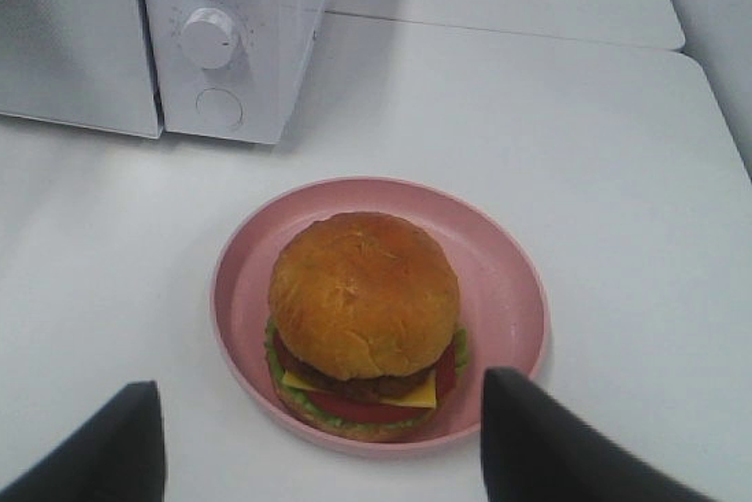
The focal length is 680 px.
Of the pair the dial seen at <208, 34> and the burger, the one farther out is the dial.
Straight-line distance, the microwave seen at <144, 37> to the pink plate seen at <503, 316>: 31 centimeters.
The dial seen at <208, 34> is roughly 4 centimeters across.
